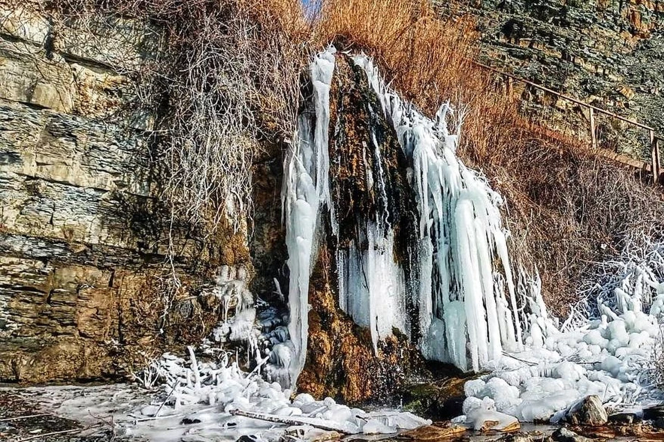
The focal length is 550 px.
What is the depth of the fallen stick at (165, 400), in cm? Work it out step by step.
Edge pixels: (179, 380), (154, 417)
Real size ~ 31.1 cm
Size in pixels = sqrt((179 - 154)**2 + (417 - 380)**2) = 45 px
Depth = focal length * real size / size in pixels = 550 * 31.1 / 45 = 380.1 cm
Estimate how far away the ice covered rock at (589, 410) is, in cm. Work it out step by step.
Edge pixels: (565, 415), (608, 415)
Real size ~ 28.5 cm
Size in pixels = 608 - 565 = 43 px
Depth = focal length * real size / size in pixels = 550 * 28.5 / 43 = 364.5 cm
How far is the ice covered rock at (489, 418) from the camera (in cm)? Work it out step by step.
Edge pixels: (465, 418), (519, 421)
Real size ~ 36.1 cm
Size in pixels = sqrt((519 - 465)**2 + (421 - 418)**2) = 54 px
Depth = focal length * real size / size in pixels = 550 * 36.1 / 54 = 367.7 cm
